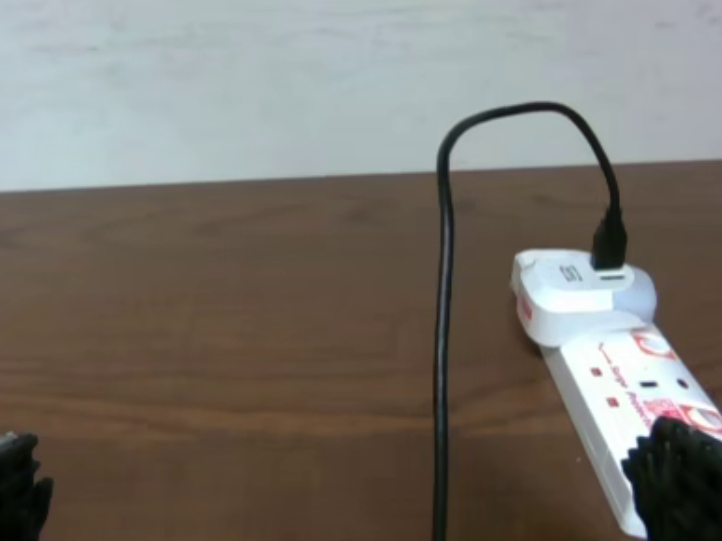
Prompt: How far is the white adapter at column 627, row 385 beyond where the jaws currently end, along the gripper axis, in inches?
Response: 7.0

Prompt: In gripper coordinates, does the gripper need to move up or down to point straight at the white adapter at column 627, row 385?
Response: down

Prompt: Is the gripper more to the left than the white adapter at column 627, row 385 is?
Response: yes

